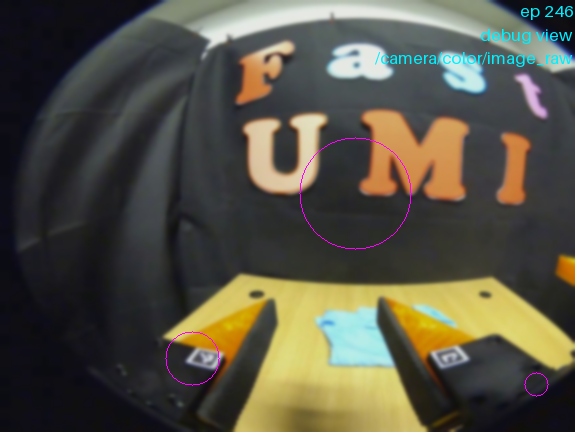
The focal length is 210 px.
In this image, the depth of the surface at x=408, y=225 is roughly 62.3 cm.
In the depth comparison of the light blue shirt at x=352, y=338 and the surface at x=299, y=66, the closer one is the light blue shirt at x=352, y=338.
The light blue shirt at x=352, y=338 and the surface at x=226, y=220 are 66.4 cm apart.
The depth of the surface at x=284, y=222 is 76.9 cm.
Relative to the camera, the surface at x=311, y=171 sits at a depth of 69.9 cm.
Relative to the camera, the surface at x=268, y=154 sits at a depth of 74.5 cm.
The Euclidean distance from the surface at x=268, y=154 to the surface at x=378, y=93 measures 47.3 cm.
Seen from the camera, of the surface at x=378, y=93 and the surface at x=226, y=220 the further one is the surface at x=226, y=220.
